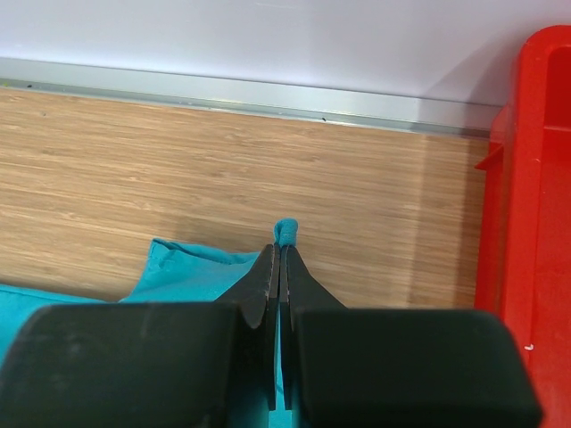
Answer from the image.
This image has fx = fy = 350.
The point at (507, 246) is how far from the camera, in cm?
16.6 cm.

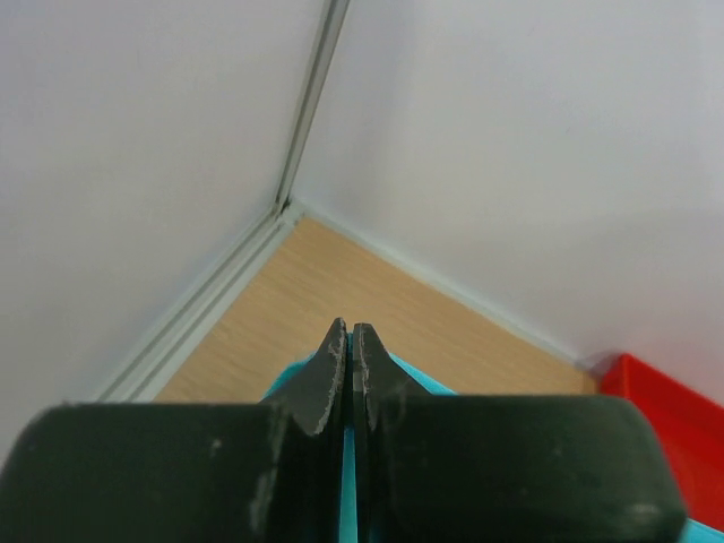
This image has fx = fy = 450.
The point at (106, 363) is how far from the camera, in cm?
61.2 cm.

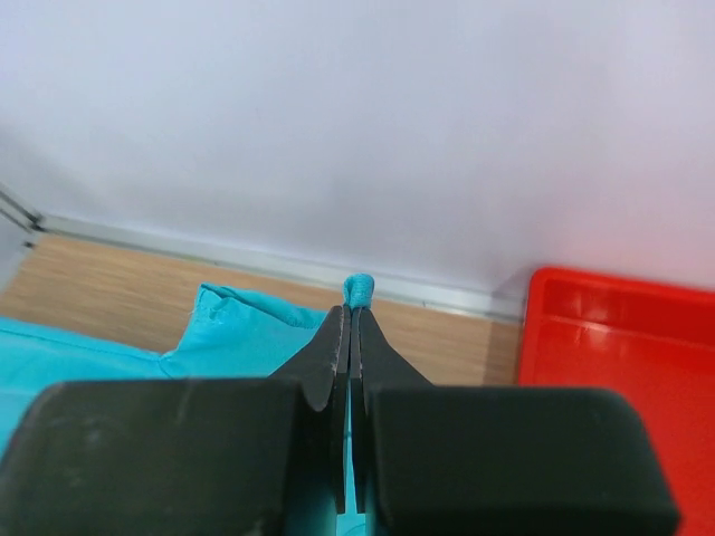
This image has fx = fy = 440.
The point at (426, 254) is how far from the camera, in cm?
47.8 cm.

